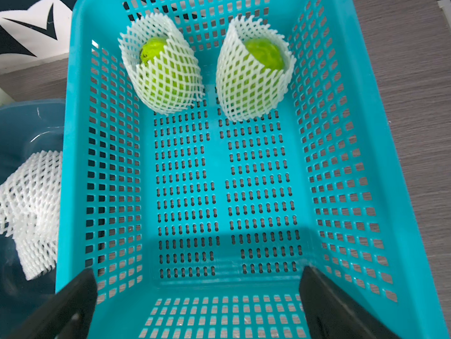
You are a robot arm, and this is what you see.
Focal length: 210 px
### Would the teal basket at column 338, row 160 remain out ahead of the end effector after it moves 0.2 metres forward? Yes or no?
no

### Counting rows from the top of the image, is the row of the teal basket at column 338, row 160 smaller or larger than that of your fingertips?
smaller

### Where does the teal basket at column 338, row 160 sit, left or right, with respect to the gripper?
right

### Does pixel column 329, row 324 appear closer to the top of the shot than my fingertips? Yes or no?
no

